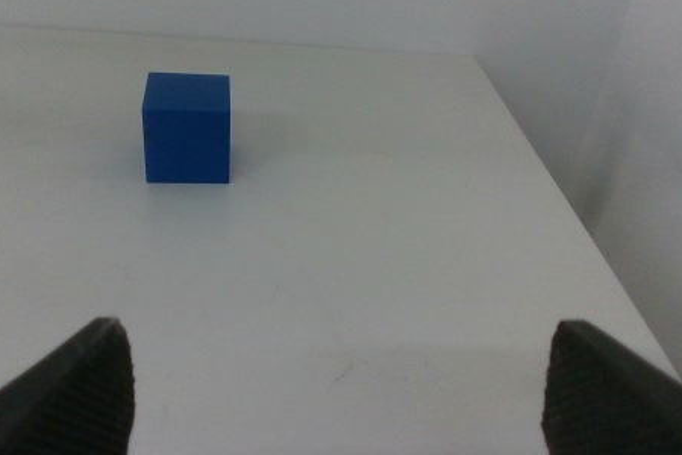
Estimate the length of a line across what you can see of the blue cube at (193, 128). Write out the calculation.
Real size ~ 5.0 cm
Edge pixels: (144, 128), (229, 128)
Apparent size = 229 - 144 = 85 px
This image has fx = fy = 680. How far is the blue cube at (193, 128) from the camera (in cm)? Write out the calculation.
Distance from the camera = focal length * real size / apparent size = 680 * 5.0 / 85 = 40.0 cm
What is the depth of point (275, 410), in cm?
28.4
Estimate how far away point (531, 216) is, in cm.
43.3
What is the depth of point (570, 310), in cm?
35.7
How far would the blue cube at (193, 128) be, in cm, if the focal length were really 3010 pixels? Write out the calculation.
Distance from the camera = focal length * real size / apparent size = 3010 * 5.0 / 85 = 177.1 cm
